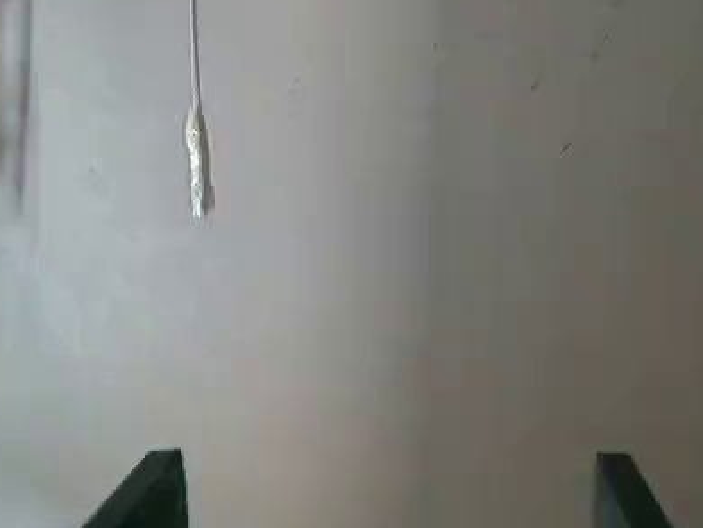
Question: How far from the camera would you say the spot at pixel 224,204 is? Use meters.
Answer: 0.601

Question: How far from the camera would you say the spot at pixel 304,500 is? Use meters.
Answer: 0.655

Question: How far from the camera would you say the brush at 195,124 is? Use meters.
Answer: 0.588

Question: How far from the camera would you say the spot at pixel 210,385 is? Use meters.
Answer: 0.645

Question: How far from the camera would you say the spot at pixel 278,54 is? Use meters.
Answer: 0.560

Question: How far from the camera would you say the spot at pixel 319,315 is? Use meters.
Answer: 0.608

